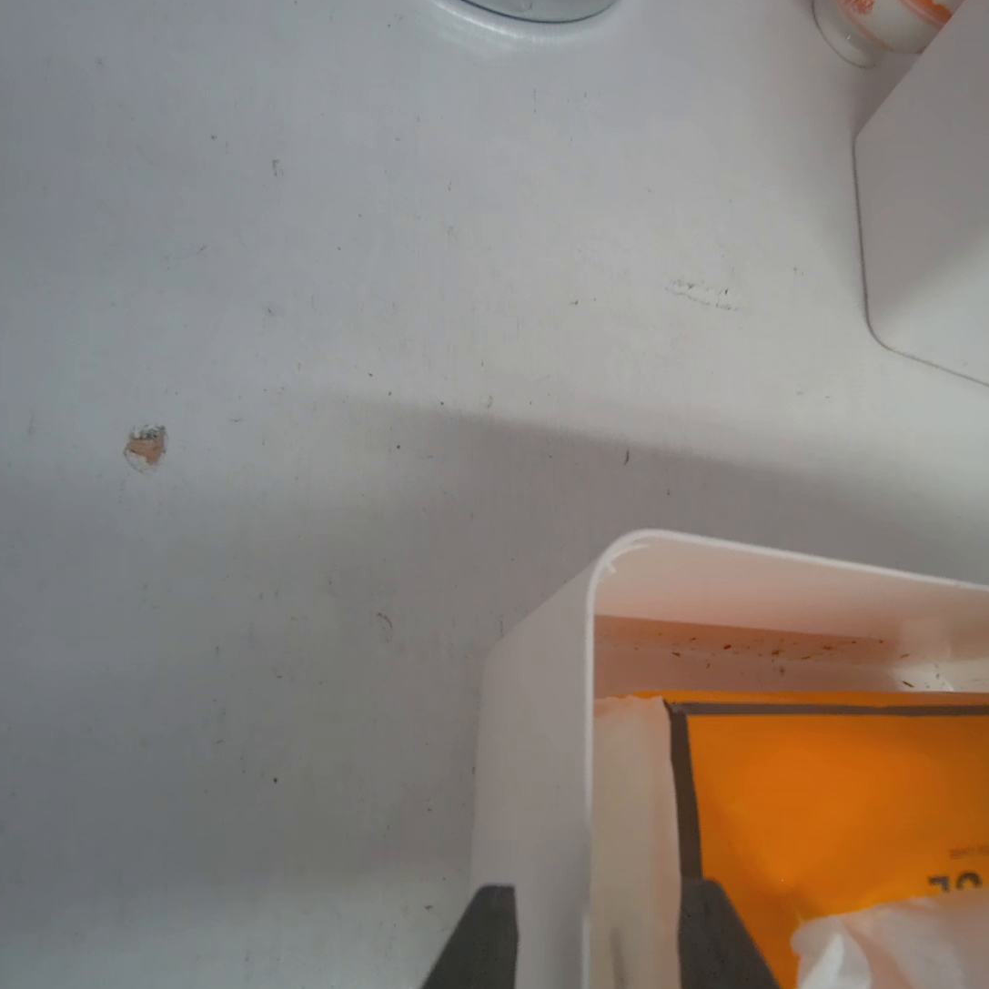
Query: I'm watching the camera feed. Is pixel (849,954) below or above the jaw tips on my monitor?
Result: Below.
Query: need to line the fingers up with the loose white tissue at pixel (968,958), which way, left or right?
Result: Right.
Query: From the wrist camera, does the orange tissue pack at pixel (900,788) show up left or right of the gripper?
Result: Right.
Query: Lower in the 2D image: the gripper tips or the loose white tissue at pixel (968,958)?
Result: The loose white tissue at pixel (968,958).
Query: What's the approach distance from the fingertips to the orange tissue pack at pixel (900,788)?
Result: 3.7 centimetres.
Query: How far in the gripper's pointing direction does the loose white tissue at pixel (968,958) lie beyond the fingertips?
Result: 0.6 centimetres.
